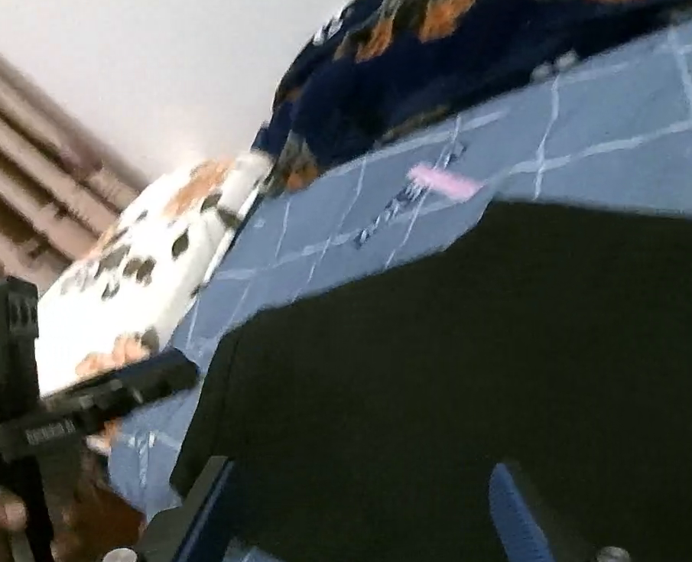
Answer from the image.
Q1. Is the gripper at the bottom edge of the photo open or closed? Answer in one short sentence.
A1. The gripper is open, with a wide gap between its two fingers.

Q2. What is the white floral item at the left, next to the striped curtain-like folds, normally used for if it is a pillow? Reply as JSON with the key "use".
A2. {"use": "resting the head on while lying down"}

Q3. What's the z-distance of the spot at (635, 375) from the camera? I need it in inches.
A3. roughly 6.4 inches

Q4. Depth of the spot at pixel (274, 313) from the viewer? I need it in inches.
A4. roughly 15.8 inches

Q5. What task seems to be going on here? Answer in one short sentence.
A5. Grippers seem to be handling or folding a dark piece of cloth laid on a bed.

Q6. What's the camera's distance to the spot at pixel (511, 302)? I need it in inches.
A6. roughly 9.4 inches

